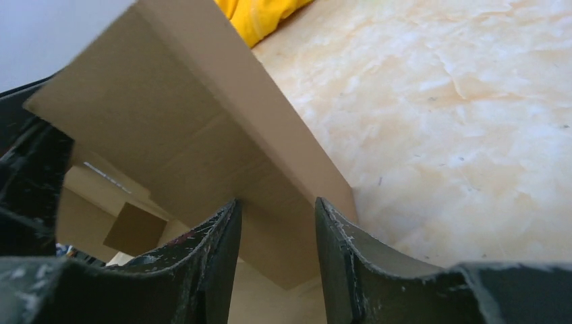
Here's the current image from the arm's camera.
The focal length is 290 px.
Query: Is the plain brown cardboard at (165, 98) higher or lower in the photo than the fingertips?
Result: higher
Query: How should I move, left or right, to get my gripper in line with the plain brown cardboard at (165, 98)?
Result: left
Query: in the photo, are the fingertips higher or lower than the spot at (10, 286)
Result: higher
